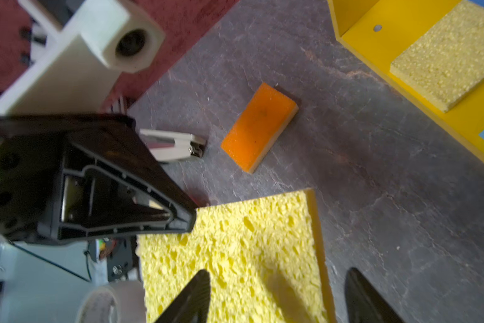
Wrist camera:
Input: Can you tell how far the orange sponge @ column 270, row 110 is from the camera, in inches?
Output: ~12.0 inches.
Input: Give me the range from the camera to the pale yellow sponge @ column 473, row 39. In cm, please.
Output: ~20.9 centimetres.
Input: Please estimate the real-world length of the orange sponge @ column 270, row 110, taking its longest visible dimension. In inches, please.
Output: ~4.5 inches.
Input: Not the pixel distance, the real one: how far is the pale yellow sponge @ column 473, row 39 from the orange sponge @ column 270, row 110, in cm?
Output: ~22.9 centimetres.
